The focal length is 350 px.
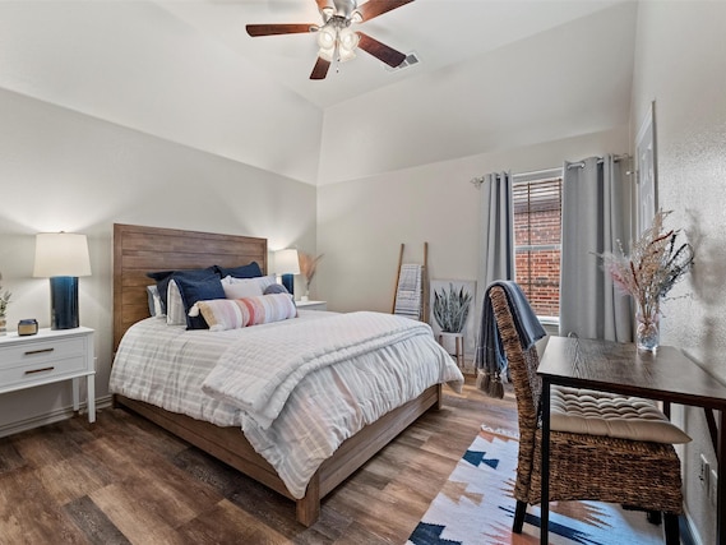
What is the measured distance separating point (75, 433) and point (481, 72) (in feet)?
15.5

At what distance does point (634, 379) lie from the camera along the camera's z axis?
4.09 ft

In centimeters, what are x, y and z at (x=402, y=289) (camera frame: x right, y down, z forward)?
(50, 22, 455)

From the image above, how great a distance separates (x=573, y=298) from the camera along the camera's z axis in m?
3.54

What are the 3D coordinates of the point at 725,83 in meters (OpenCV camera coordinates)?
(1.28, -0.67, 1.30)

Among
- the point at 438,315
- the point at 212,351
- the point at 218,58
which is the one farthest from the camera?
the point at 438,315

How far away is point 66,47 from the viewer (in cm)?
248

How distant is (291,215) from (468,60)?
285cm

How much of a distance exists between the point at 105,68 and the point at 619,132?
15.0ft

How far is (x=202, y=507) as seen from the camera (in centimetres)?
171

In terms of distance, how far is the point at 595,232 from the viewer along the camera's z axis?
3451mm

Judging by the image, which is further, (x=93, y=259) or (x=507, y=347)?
(x=93, y=259)

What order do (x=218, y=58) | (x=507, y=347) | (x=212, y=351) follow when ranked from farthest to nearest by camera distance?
(x=218, y=58)
(x=212, y=351)
(x=507, y=347)

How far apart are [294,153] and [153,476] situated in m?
3.93

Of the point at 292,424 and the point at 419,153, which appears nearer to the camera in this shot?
the point at 292,424

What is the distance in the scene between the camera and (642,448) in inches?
53.8

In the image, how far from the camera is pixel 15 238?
2478mm

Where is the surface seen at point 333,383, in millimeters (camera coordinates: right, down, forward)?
(-160, 590, 1843)

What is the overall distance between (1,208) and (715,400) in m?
4.00

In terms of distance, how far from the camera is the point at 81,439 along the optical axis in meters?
2.38

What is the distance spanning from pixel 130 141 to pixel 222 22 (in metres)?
1.35

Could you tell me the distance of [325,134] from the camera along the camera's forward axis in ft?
15.8

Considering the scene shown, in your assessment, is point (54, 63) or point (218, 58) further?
point (218, 58)
